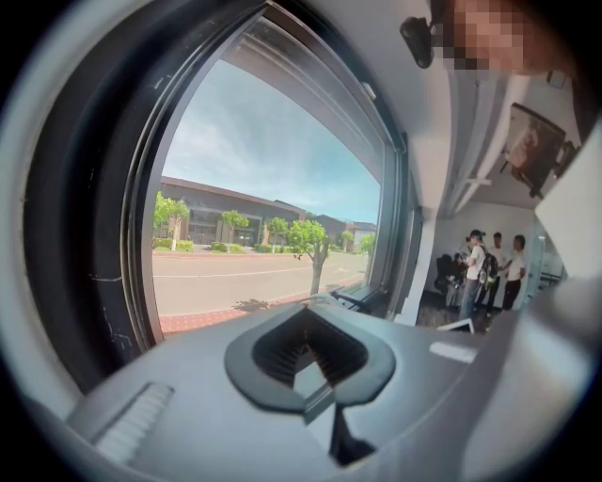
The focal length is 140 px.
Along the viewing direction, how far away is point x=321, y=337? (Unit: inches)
3.3
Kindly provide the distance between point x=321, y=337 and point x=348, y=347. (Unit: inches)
0.9
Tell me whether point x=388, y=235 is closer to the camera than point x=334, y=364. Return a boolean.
False
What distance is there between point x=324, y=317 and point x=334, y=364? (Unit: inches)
1.4
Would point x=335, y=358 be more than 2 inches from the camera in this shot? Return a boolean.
True
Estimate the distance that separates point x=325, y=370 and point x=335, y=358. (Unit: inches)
0.9
